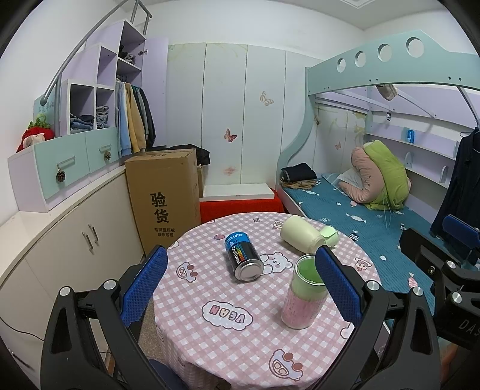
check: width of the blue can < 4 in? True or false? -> True
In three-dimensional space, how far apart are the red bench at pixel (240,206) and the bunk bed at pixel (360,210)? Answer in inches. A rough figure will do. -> 40
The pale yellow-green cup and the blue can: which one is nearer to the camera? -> blue can
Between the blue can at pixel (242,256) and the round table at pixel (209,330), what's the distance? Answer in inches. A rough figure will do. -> 7
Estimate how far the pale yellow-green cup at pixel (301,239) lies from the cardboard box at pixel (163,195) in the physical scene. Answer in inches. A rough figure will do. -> 37
